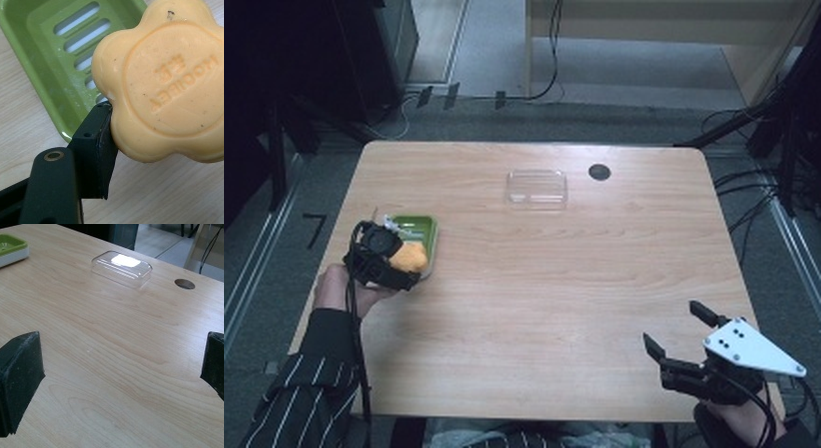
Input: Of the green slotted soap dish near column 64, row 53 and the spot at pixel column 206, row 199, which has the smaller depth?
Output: Between the green slotted soap dish near column 64, row 53 and the spot at pixel column 206, row 199, the one closer to the camera is the spot at pixel column 206, row 199.
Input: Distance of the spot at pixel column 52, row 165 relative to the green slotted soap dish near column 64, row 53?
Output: The green slotted soap dish near column 64, row 53 and the spot at pixel column 52, row 165 are 12.8 centimeters apart.
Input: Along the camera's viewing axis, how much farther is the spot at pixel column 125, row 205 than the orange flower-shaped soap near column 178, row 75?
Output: Seen from the camera, the spot at pixel column 125, row 205 lies further off than the orange flower-shaped soap near column 178, row 75 by about 10.5 centimeters.
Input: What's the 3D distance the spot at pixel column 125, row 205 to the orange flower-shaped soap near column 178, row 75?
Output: The spot at pixel column 125, row 205 and the orange flower-shaped soap near column 178, row 75 are 13.3 centimeters apart.
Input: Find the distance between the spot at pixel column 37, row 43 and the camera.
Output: In camera coordinates, the spot at pixel column 37, row 43 has a depth of 17.5 centimeters.
